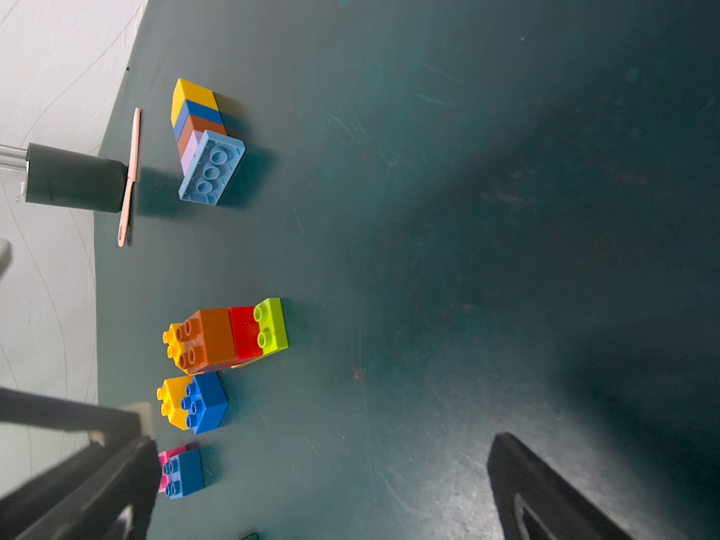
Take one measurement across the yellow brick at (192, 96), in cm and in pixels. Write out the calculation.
Real span ≈ 3.6 cm
Edges: (172, 104), (210, 90)
Apparent span = √((210 − 172)² + (104 − 90)²) = 40 px
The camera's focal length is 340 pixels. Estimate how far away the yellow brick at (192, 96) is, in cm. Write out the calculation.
Distance from the camera = focal length × real span / apparent span = 340 × 3.6 / 40 = 30.6 cm
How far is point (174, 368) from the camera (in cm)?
34.0
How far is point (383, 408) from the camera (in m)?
0.16
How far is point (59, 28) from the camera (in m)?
0.55
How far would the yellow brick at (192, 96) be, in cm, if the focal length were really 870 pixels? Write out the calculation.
Distance from the camera = focal length × real span / apparent span = 870 × 3.6 / 40 = 78.3 cm
